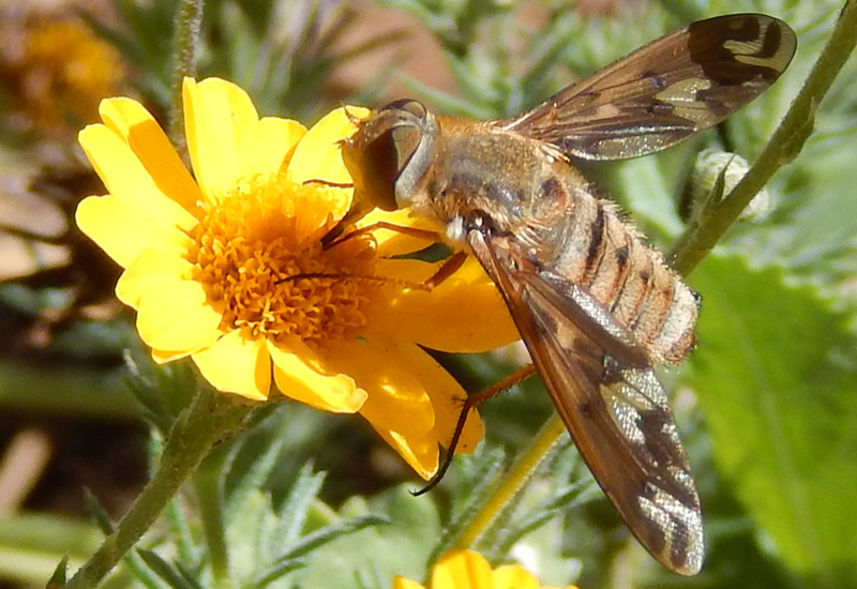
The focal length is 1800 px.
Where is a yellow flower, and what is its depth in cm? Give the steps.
Position in the image: (282, 268)
Edges: (89, 126), (478, 419)
Span in the image = √((478 − 89)² + (419 − 126)²) = 487 px
Actual span ≈ 1.5 cm
Distance from the camera = focal length × actual span / span in the image = 1800 × 1.5 / 487 = 5.5 cm
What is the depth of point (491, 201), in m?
0.06
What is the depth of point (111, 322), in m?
0.08
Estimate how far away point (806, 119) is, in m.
0.05
